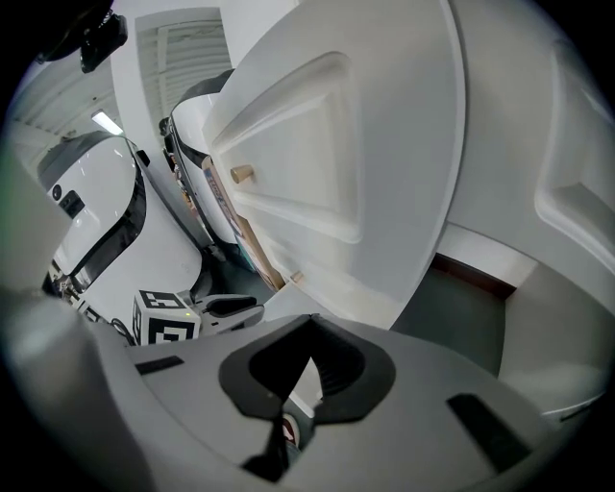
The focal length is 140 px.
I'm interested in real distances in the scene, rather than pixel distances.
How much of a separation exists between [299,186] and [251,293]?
2.696ft

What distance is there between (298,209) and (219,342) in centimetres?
12.7

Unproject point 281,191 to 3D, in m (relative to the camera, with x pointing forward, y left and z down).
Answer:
(0.146, 0.033, -0.057)

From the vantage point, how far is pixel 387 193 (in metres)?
0.073

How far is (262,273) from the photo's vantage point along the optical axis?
2.016 ft

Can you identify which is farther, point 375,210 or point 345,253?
point 345,253

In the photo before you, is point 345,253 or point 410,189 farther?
point 345,253

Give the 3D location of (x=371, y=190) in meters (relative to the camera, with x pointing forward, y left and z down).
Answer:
(0.079, -0.035, -0.033)

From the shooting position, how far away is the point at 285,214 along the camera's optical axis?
0.556 feet

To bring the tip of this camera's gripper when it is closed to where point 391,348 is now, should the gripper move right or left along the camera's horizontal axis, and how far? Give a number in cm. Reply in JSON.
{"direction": "right", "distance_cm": 4.6}

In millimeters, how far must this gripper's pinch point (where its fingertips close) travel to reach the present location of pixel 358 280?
65

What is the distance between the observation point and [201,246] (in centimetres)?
100.8

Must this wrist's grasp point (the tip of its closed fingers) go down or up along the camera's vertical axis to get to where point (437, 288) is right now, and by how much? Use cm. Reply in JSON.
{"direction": "down", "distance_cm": 16.3}

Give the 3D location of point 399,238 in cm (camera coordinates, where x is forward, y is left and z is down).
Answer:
(8.3, -5.5, -0.4)

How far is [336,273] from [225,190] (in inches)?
12.62

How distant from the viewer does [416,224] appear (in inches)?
2.76

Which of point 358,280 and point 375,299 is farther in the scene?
point 375,299

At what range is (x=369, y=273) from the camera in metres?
0.122

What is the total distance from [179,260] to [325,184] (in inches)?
30.77

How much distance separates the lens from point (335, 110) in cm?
6.3

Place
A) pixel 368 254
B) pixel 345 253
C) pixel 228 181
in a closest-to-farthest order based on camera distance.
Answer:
pixel 368 254 → pixel 345 253 → pixel 228 181

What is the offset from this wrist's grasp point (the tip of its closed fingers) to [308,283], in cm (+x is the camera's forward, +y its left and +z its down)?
(22.0, 0.1, 3.4)

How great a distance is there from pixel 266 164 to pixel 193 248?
34.20 inches

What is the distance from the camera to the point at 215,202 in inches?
22.54

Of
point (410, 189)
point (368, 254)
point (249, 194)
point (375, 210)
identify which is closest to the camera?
point (410, 189)

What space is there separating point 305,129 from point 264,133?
0.052 meters

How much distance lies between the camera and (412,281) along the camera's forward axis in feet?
0.300
